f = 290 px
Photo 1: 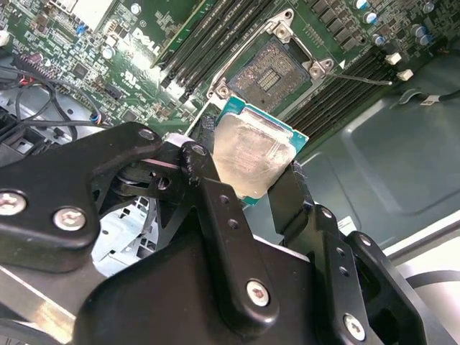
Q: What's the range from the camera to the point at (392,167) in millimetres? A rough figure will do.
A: approximately 220 mm
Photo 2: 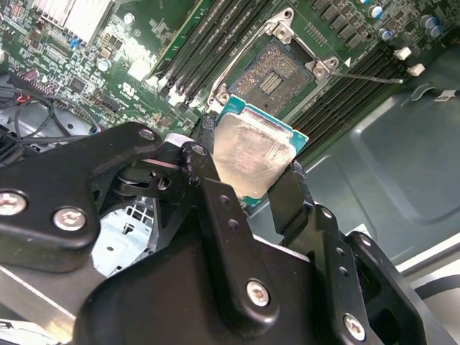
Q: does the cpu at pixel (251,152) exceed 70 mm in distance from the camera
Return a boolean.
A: true
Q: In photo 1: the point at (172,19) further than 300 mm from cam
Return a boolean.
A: false
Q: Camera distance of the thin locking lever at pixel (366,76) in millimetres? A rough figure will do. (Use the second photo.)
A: approximately 242 mm
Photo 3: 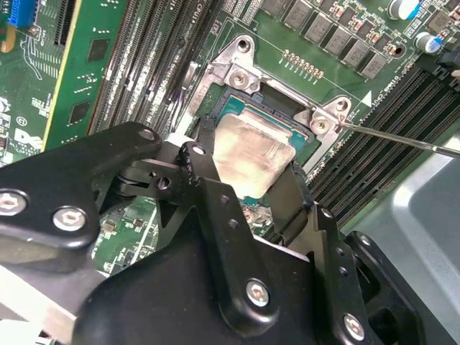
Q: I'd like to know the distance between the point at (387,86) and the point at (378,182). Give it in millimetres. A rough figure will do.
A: approximately 56 mm
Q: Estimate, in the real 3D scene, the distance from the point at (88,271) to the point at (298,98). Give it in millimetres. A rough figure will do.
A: approximately 111 mm
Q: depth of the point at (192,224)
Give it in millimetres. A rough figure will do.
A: approximately 88 mm
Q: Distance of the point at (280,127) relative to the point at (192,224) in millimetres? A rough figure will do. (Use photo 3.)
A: approximately 74 mm
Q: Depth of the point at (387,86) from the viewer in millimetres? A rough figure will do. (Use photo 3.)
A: approximately 134 mm
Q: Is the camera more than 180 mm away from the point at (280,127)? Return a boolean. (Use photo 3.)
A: false
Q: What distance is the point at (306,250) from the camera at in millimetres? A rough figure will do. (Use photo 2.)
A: approximately 101 mm
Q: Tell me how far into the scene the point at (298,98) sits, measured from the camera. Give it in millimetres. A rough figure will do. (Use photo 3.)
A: approximately 134 mm
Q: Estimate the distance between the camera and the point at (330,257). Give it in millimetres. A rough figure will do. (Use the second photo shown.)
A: approximately 88 mm
